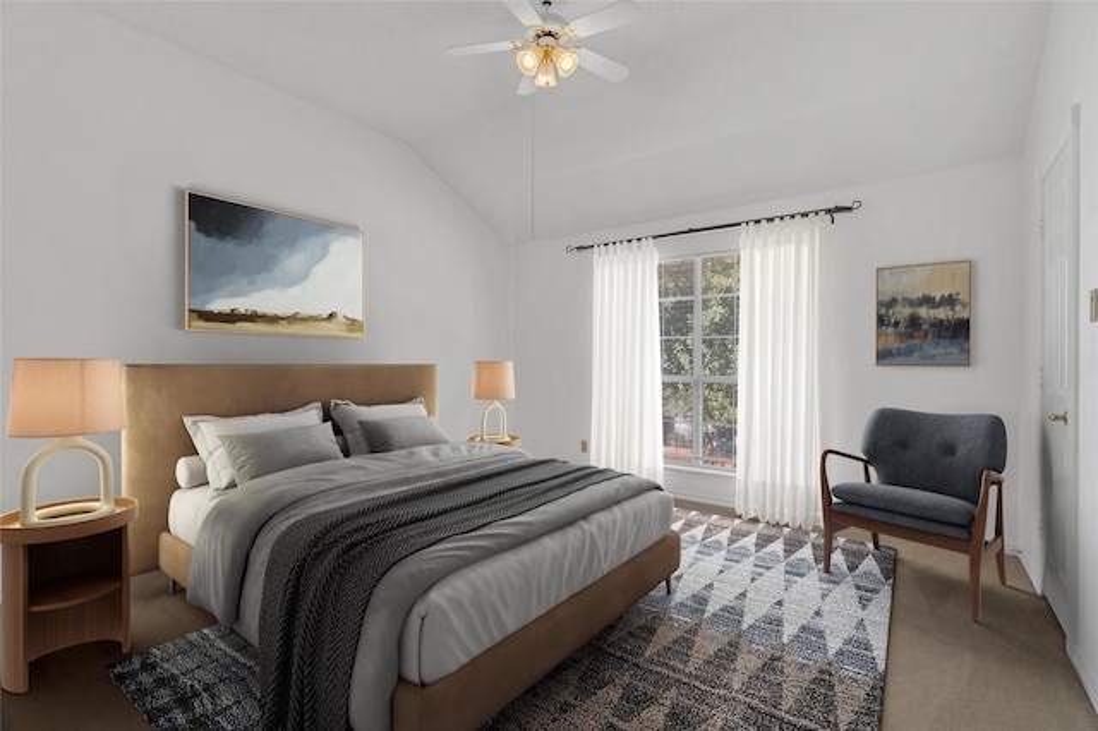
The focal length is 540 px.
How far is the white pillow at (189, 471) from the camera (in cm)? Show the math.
Endpoints: (191, 454), (191, 489)
Physical size ≈ 19.0 cm
Apparent size = 489 − 454 = 35 px
Distance = focal length × physical size / apparent size = 540 × 19.0 / 35 = 293.1 cm
